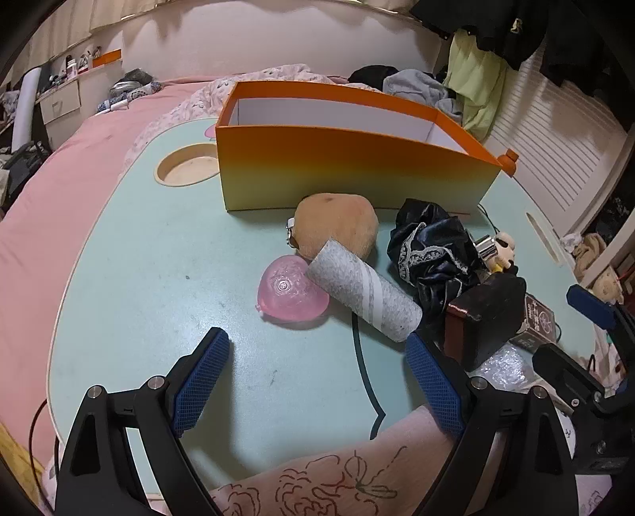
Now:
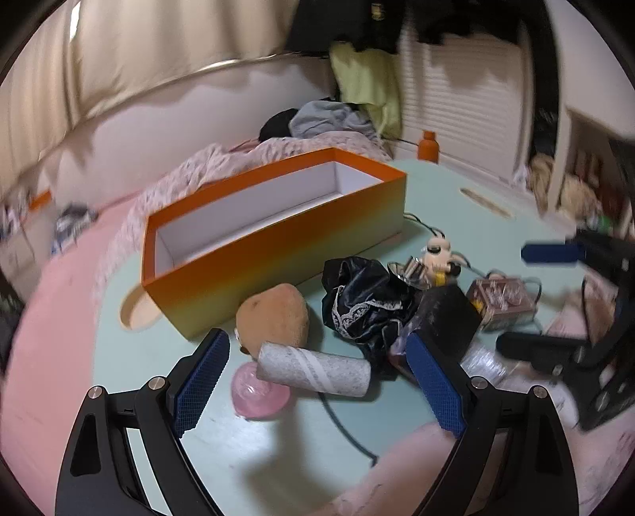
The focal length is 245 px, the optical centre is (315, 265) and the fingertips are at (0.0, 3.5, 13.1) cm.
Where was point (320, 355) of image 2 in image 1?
[382, 278]
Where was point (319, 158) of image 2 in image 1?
[421, 112]
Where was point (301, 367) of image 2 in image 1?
[362, 279]
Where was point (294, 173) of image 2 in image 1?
[393, 112]
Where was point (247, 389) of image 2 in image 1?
[281, 282]
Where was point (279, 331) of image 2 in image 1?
[347, 235]
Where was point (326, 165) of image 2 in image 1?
[424, 121]
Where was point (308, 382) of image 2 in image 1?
[360, 300]
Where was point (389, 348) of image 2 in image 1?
[449, 303]
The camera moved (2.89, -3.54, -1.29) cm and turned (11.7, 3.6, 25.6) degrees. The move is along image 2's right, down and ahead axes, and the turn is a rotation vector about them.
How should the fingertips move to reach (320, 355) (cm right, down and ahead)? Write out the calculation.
Same point in image 1: (382, 278)
Lens distortion: small
Without the rotation = (382, 278) rotated by (-11.7, -3.6, -25.6) degrees = (377, 300)
Disparity in x = 377 - 320 = 57 px
Pixels from centre = 377 - 315 = 62 px
Depth = (focal length · move right - pixels from centre · move ahead) / disparity = (245 · 2.89 - 62 · (-1.29)) / 57 = (708.05 - (-79.98)) / 57 = 788.03 / 57 = 13.8 cm
Right of the camera ≈ 0.3 cm
Down from the camera ≈ 5.4 cm
Offset = (right, down, depth) - fingertips = (0.3, 5.4, 13.8) - (0.0, 3.5, 13.1) = (0.3, 1.9, 0.7) cm
Between the fingers? no
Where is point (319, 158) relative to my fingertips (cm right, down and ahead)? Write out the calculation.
Same point in image 1: (421, 112)
Lens distortion: too large to triangulate
Depth ≈ 28.8 cm
Right of the camera ≈ 0.5 cm
Down from the camera ≈ -13.4 cm
Offset = (right, down, depth) - fingertips = (0.5, -13.4, 28.8) - (0.0, 3.5, 13.1) = (0.5, -16.9, 15.7) cm
Between the fingers? no
